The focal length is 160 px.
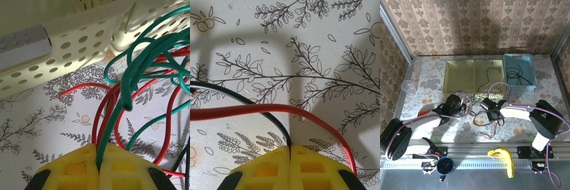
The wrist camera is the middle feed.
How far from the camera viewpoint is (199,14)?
0.259 ft

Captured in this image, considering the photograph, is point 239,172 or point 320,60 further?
point 320,60

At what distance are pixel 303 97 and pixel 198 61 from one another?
0.198 feet

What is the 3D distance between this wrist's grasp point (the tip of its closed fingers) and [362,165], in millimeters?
49

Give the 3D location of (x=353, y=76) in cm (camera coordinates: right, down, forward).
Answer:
(4.0, -1.1, 9.0)

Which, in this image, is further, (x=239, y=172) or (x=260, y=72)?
(x=260, y=72)

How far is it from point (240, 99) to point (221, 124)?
0.065 feet

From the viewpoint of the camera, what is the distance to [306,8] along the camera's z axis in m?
0.082

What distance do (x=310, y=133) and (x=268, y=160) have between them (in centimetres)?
3.2

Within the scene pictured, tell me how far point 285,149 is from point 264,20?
70mm

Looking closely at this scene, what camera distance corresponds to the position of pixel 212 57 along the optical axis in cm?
8.3

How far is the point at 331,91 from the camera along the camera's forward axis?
0.090 m

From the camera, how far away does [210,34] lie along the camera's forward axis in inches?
3.18

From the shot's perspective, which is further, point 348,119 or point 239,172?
point 348,119

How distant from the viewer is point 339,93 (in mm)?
91

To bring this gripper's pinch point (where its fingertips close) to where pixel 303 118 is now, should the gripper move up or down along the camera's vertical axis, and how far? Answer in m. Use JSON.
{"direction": "up", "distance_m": 0.022}

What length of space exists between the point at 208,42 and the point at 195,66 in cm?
1.4

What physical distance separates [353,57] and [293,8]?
0.143 feet

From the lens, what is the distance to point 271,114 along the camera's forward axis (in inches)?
3.48

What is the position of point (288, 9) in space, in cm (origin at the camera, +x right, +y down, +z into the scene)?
(0.2, -4.5, 8.2)

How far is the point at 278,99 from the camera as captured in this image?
89 millimetres

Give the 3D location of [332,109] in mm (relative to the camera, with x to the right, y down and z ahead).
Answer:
(29, 9, 92)

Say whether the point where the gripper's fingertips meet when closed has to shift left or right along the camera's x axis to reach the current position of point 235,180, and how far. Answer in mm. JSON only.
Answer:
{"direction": "left", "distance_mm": 22}

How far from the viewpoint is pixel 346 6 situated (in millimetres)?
84

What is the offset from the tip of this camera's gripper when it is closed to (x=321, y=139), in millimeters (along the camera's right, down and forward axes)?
(20, -8, 1)
